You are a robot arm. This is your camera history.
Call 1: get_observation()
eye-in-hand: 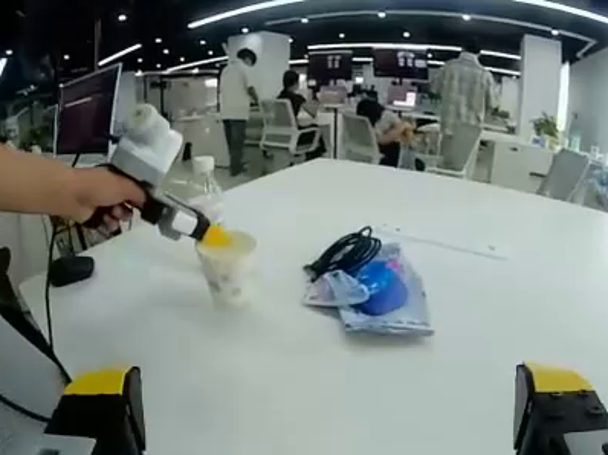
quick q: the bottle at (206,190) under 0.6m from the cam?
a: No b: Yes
b
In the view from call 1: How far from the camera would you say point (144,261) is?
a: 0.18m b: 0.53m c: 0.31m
b
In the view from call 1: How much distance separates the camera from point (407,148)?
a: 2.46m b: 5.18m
a
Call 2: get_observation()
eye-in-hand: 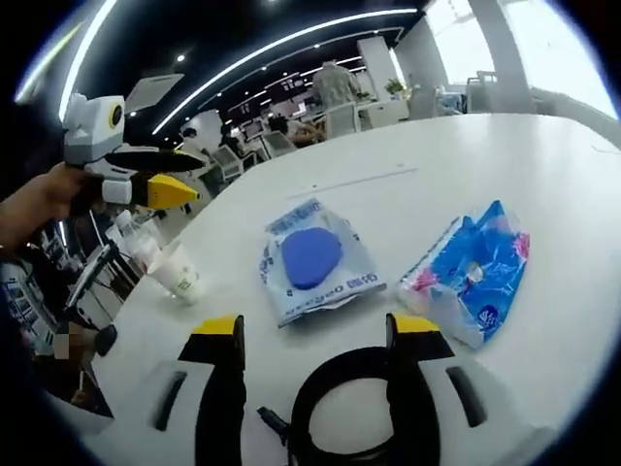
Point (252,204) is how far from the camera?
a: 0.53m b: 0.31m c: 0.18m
a
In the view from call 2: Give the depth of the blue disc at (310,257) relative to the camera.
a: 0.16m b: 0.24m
b
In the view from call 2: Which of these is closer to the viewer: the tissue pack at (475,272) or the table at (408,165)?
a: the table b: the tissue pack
b
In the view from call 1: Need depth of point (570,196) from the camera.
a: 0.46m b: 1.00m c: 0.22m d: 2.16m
b
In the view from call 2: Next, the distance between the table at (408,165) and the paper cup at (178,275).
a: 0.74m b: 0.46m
b
